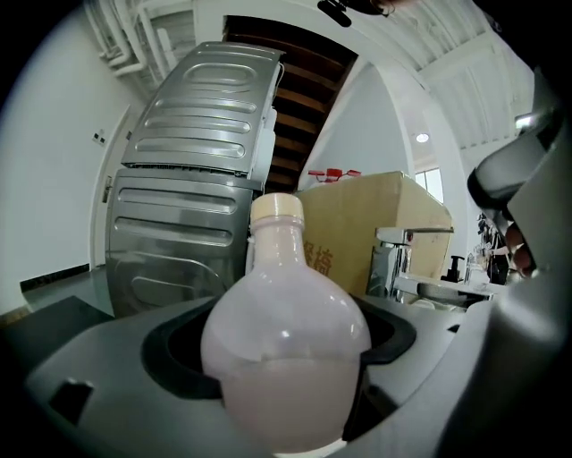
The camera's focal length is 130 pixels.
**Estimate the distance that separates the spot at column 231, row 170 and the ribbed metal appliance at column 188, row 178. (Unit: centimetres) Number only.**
13.0

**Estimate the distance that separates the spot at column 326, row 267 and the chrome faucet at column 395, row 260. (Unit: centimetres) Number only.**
21.0

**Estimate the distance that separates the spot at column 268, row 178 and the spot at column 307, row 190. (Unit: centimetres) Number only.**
159.9

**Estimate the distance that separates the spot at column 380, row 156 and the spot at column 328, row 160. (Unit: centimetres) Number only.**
75.1

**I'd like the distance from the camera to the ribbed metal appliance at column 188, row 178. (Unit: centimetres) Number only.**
32.3

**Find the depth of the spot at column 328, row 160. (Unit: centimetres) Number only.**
142.9

